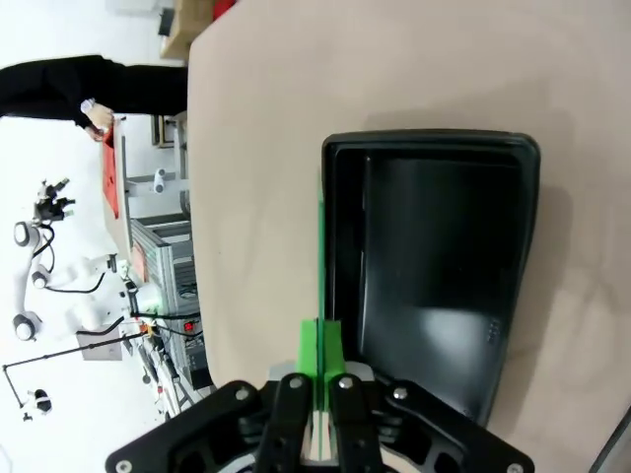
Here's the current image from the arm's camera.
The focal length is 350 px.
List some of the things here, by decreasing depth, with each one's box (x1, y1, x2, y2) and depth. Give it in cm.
- cardboard box: [161, 0, 214, 60], 198.5 cm
- red cloth: [103, 127, 119, 219], 151.1 cm
- black plastic tray: [322, 130, 540, 425], 20.6 cm

